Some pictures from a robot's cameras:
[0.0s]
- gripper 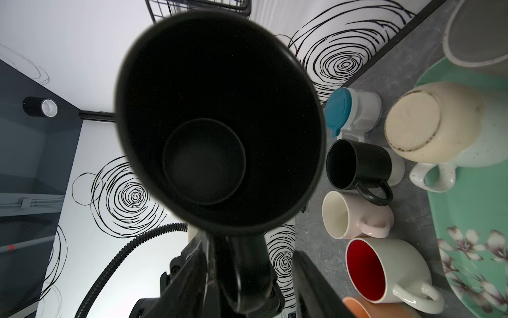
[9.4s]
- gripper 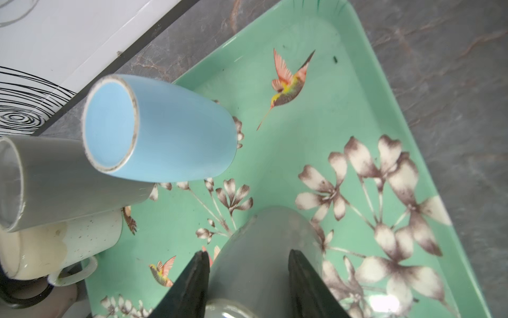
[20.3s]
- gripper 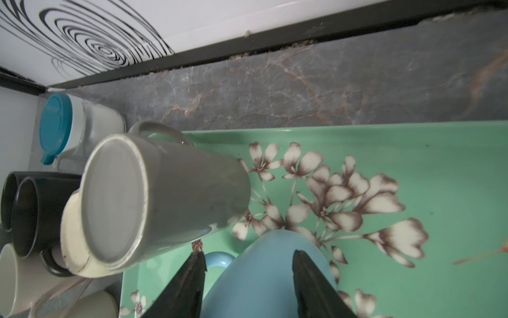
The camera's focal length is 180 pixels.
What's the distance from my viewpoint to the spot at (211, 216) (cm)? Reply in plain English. 13.5 cm.
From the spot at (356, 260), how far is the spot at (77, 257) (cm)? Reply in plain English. Looks like 23.9 cm.
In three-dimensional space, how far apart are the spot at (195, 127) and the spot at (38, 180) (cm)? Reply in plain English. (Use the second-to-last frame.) About 13.3 cm apart.
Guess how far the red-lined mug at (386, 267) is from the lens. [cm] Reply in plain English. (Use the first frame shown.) The depth is 25.3 cm.
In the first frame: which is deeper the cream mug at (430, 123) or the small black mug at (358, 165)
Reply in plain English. The more distant is the small black mug.
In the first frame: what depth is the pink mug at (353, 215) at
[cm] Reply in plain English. About 30.2 cm.
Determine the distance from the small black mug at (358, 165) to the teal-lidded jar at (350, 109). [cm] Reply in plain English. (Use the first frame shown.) roughly 12.3 cm
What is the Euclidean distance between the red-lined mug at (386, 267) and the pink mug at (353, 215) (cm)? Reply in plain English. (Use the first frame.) It's about 7.5 cm.
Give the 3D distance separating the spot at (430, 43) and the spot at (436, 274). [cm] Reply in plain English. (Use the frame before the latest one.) Around 16.1 cm.
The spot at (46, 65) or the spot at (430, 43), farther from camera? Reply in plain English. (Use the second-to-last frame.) The spot at (46, 65) is deeper.
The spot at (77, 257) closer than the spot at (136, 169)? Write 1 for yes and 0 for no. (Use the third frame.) 0
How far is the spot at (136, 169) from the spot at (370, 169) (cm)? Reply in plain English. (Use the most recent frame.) Just about 16.7 cm.
